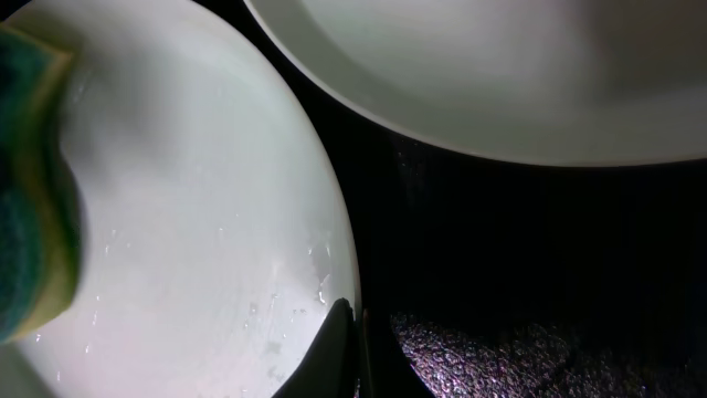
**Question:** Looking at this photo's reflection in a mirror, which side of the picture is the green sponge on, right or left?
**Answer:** right

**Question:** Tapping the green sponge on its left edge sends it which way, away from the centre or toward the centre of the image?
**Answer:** toward the centre

